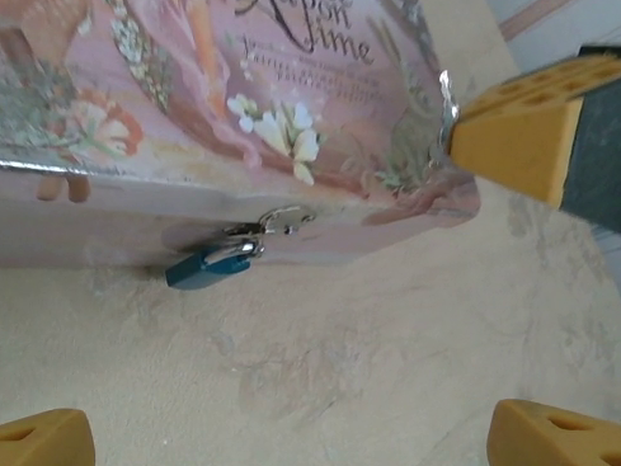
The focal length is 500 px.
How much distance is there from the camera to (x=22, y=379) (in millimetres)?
161

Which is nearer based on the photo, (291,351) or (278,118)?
(278,118)

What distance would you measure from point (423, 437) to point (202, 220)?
20.9 cm

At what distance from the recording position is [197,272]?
0.19m

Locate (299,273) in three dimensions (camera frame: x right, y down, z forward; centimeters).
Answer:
(-0.6, 2.2, 26.5)

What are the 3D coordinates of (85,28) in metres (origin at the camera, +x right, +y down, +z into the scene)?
(-0.058, -0.052, 0.124)

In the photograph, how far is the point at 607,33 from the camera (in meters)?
0.63

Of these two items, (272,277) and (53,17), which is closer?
(53,17)

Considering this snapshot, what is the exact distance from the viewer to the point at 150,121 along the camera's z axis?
0.13 m

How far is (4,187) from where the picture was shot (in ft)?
0.34

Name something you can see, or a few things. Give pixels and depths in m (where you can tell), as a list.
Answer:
- key [447, 103]
- tiny blue padlock [205, 269]: 0.185 m
- pink tin [135, 84]: 0.129 m

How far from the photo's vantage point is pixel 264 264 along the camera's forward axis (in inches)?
9.81

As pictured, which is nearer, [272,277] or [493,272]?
[272,277]

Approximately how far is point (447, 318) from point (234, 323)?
0.584 feet

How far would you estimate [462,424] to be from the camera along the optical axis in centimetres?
31.9

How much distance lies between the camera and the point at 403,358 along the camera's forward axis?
301 millimetres

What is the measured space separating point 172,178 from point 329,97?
8.4 centimetres

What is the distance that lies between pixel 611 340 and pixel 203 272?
20.72 inches
